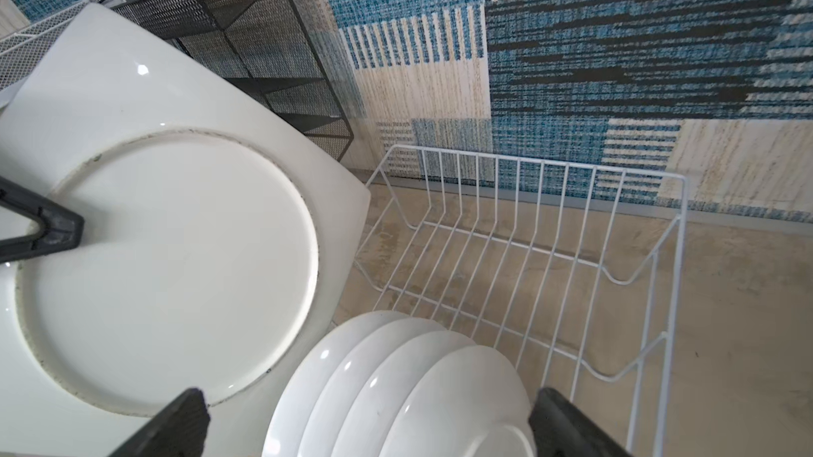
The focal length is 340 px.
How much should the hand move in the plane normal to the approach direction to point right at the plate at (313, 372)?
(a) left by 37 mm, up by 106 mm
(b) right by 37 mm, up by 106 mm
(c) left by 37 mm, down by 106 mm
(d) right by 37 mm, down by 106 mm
c
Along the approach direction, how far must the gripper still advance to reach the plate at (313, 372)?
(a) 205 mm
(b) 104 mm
b
